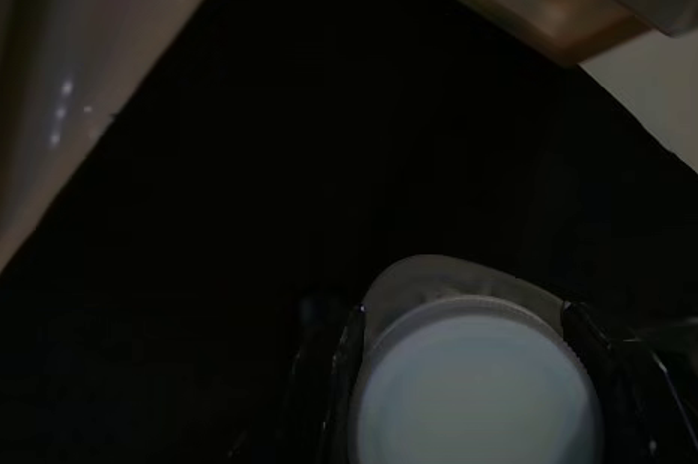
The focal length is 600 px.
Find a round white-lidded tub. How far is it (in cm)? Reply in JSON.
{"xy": [477, 433], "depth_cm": 8.1}
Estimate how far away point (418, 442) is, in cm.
8.1
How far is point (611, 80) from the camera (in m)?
0.688
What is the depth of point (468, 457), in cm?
8.0
